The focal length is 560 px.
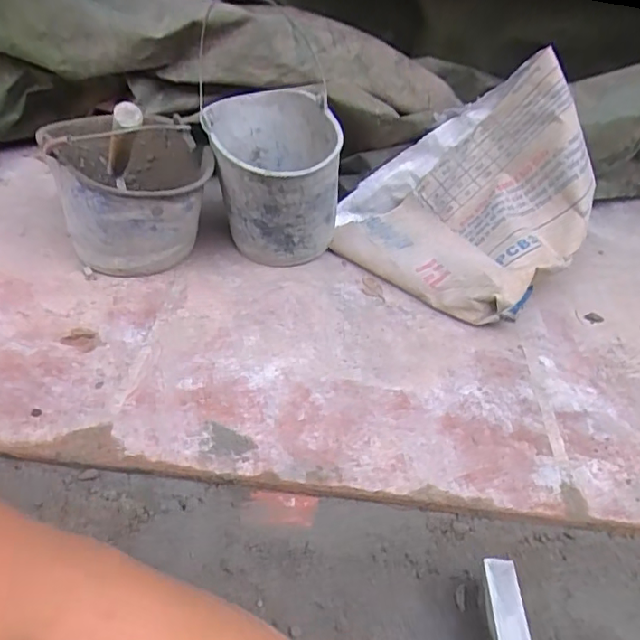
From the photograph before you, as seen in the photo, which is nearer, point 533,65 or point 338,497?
point 338,497

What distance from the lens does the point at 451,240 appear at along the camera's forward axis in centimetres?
92.4

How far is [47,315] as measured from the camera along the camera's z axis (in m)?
0.770

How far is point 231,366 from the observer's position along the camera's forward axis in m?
0.709

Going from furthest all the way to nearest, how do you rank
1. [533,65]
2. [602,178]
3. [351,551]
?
[602,178], [533,65], [351,551]

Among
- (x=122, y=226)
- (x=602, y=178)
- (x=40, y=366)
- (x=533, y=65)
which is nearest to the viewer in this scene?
(x=40, y=366)

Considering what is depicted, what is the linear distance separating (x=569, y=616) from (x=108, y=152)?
87.1cm

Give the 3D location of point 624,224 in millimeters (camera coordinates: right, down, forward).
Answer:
(620, -194, 1140)

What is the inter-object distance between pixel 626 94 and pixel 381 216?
1.615 ft

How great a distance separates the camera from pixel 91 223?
781 mm

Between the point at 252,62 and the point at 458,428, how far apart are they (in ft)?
2.725

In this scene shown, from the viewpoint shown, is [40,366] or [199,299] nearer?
[40,366]

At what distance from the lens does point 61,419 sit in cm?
63.3

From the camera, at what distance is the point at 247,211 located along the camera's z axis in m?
0.826

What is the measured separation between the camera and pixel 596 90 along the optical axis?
106.9 cm

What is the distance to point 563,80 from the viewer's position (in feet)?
2.897

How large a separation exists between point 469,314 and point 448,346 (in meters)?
0.069

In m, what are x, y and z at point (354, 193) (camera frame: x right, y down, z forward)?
(0.063, -0.229, 1.015)

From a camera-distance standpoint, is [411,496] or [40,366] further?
[40,366]

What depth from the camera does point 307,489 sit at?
0.583 meters

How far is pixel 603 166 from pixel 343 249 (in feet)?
1.814

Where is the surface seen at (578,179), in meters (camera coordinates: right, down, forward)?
(0.409, -0.223, 0.886)

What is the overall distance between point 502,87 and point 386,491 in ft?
2.344
